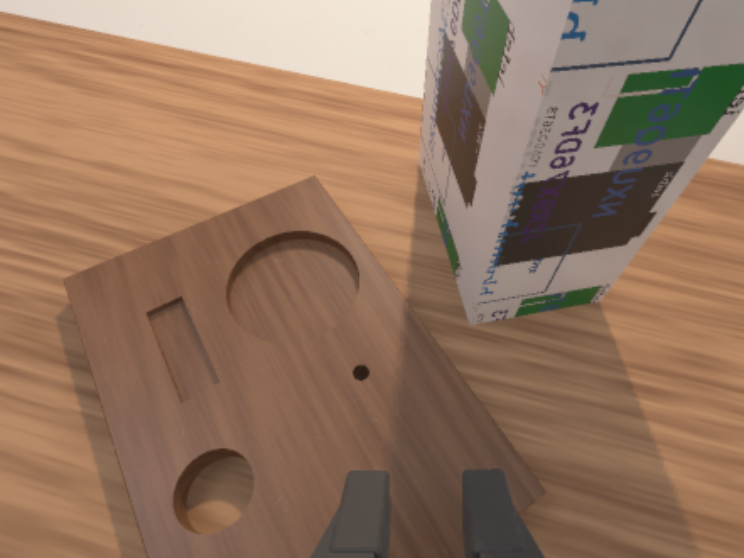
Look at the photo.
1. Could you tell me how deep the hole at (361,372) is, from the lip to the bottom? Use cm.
0.9 cm
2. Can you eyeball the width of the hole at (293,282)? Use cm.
5.2 cm
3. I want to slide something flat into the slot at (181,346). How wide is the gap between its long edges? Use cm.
1.3 cm
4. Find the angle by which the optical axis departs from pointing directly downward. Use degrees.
32 deg
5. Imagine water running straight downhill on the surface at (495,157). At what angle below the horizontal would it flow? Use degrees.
90 deg
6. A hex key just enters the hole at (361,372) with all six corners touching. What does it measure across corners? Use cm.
0.6 cm
